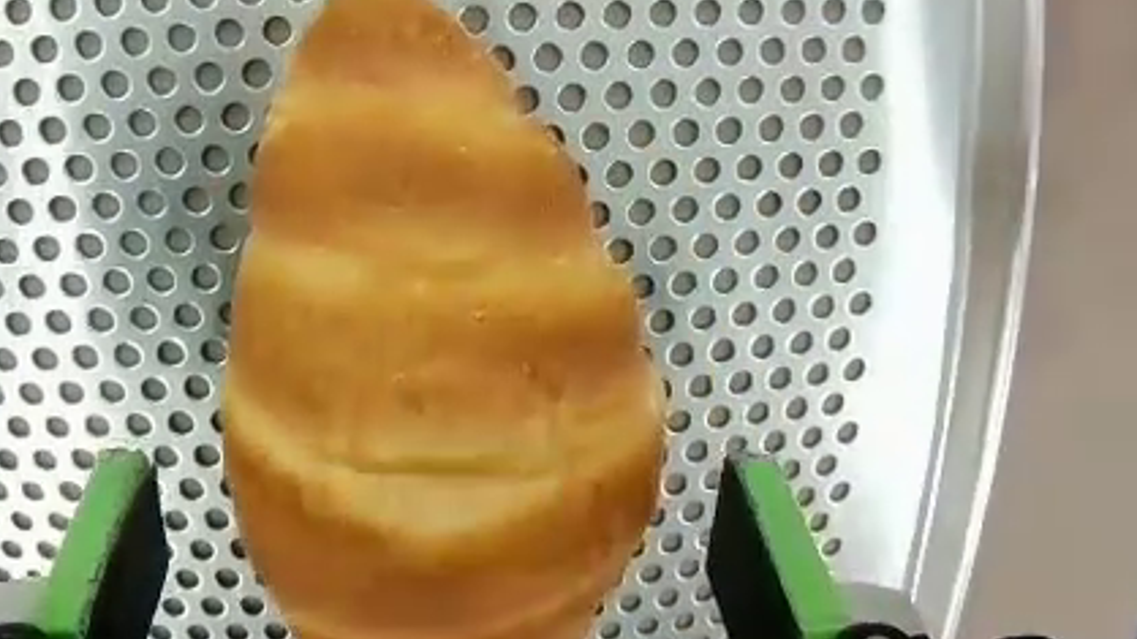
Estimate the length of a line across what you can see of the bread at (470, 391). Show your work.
Actual size ≈ 6.4 cm
Edges: (230, 365), (660, 412)
Size in the image = √((660 - 230)² + (412 - 365)²) = 433 px
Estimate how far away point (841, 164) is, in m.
0.173
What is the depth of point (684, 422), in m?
0.184
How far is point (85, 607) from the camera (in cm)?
9.8
